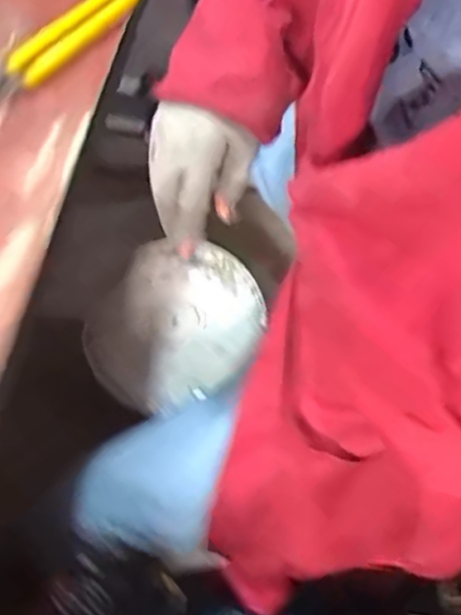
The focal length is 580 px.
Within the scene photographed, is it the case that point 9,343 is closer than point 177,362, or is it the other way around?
point 9,343

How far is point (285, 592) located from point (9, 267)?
15.57 inches

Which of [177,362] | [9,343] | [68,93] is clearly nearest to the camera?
[9,343]

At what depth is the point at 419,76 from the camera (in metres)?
0.247

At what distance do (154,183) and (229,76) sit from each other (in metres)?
0.094

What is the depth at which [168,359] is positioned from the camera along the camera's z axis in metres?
0.782

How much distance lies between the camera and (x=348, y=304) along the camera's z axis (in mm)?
305

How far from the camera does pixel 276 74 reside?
406 millimetres

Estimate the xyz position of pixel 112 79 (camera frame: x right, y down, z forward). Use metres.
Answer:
(-0.109, -0.210, 0.515)

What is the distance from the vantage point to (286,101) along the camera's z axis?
1.379ft

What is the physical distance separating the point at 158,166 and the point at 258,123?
80mm

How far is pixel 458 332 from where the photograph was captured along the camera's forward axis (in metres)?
0.229

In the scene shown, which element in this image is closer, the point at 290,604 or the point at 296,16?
the point at 296,16

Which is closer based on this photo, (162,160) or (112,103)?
(162,160)

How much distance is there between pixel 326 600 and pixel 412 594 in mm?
82

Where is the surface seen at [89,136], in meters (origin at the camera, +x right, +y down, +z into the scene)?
(-0.122, -0.149, 0.491)

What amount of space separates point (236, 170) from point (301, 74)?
8.8 cm

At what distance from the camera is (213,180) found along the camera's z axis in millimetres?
410

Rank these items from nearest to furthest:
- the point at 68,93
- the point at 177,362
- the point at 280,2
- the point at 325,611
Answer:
the point at 280,2 < the point at 68,93 < the point at 325,611 < the point at 177,362

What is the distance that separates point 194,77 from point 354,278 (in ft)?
0.678

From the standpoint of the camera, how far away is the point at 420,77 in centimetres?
24.6

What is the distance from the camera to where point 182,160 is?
0.399m

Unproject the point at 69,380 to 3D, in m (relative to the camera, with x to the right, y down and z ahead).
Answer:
(-0.237, 0.105, 0.865)
